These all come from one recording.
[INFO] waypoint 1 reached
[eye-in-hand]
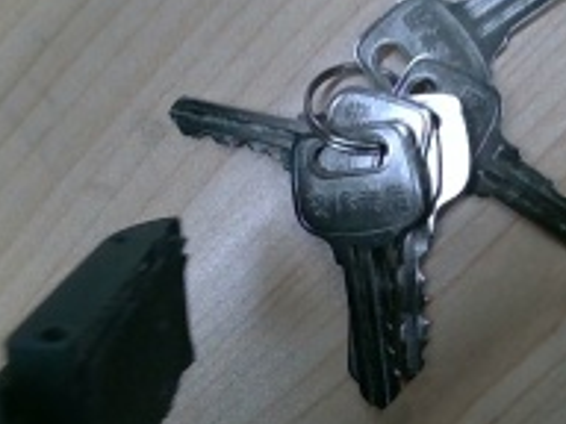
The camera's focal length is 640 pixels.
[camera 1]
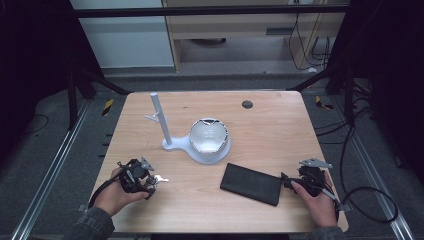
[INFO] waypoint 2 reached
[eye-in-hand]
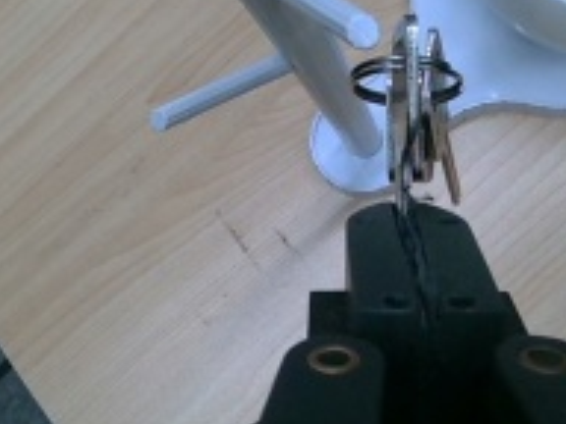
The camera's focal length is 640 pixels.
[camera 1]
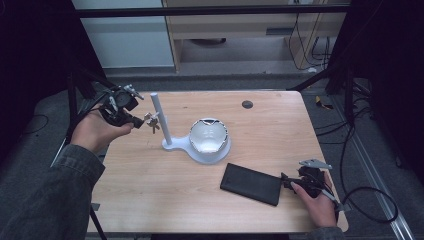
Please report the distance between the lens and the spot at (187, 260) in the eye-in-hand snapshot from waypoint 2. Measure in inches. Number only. 14.4
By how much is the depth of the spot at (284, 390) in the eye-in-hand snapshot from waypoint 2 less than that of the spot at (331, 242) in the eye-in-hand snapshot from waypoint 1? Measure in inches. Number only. 1.9
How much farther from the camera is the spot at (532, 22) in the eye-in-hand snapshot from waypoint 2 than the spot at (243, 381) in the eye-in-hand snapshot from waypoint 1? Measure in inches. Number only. 5.9
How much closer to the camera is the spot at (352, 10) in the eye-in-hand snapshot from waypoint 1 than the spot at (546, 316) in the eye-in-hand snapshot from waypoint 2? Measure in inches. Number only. 7.5
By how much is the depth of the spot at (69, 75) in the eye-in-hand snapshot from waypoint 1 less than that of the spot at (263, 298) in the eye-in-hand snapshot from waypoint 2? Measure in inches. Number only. 8.5
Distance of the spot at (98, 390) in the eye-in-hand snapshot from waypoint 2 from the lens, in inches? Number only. 14.5
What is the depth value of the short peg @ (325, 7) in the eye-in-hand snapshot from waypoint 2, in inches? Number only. 5.5
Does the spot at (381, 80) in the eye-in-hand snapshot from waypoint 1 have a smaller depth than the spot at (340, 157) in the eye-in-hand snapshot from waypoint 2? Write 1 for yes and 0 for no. 1
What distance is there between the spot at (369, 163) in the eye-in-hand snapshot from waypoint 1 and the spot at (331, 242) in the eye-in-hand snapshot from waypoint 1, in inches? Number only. 0.6
